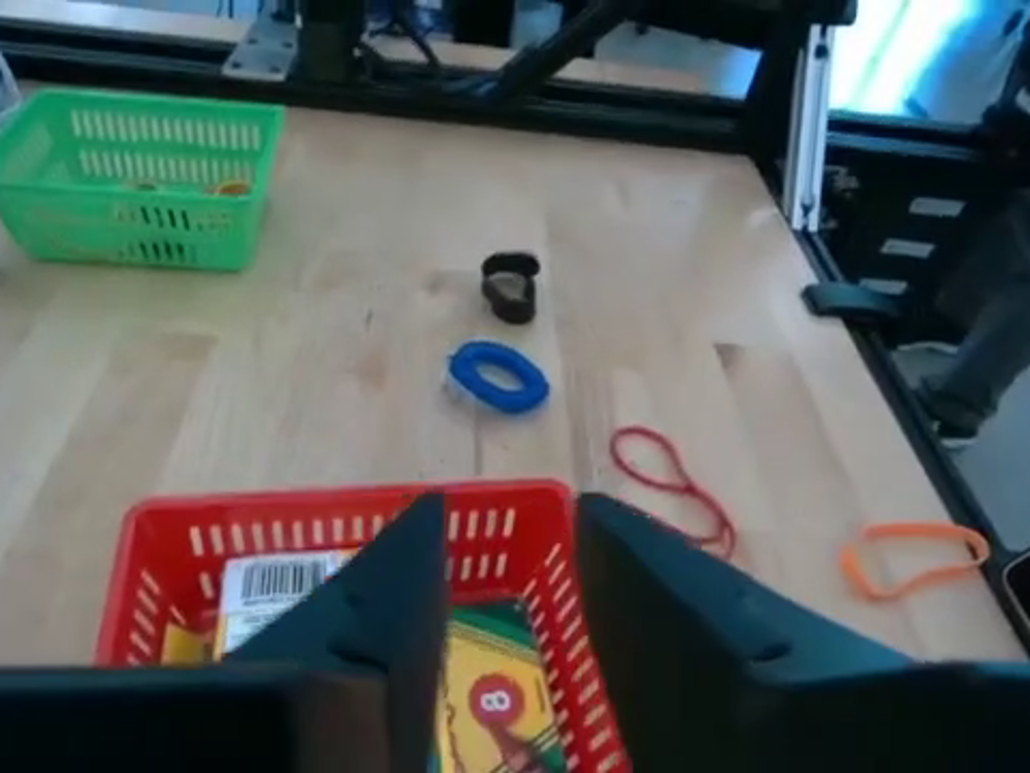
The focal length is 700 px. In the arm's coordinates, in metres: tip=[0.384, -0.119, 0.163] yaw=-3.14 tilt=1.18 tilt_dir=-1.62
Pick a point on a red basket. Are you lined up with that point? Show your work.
Red basket: pixel (189, 529)
Spot straight below the gripper: below the picture
Offset right in the picture ≈ -0.084 m
Offset up in the picture ≈ 0.073 m
Picture right, in the arm's axes = (cos(yaw), sin(yaw)) = (cos(-3.14), sin(-3.14)) = (-1.000, -0.002)
Picture up, in the arm's axes = (-sin(yaw), cos(yaw)) = (0.002, -1.000)
Move = offset right · picture right + offset up · picture up = -0.084 · (-1.000, -0.002) + 0.073 · (0.002, -1.000) = (0.084, -0.073) m
Goal = tip + move = (0.384, -0.119) + (0.084, -0.073) = (0.468, -0.192) m
Length of the move = √(0.084² + (-0.073)²) = 0.111 m
Lined up (within 0.02 m)? 0.111 ≥ 0.02, so no
